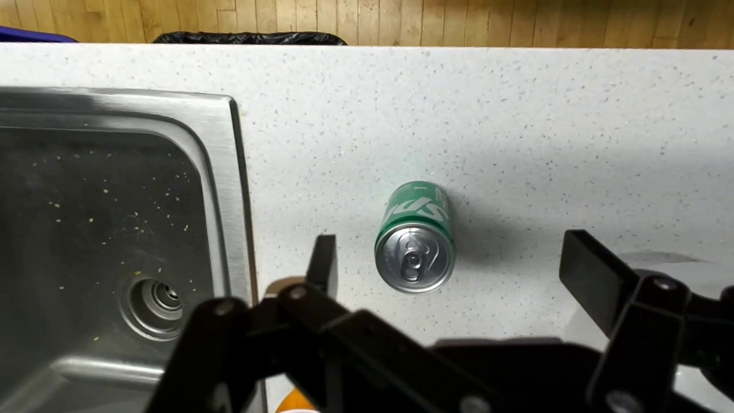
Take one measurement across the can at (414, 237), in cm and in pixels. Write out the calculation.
Physical size ≈ 5.3 cm
Edge pixels: (376, 242), (452, 233)
Size in the image = √((452 - 376)² + (242 - 233)²) = 77 px
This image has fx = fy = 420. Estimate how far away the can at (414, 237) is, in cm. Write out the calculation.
Depth = focal length × physical size / size in the image = 420 × 5.3 / 77 = 28.9 cm
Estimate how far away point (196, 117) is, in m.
0.378
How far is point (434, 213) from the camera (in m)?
0.304
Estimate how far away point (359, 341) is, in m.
0.090
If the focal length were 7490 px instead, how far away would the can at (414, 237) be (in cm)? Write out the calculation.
Depth = focal length × physical size / size in the image = 7490 × 5.3 / 77 = 515.5 cm
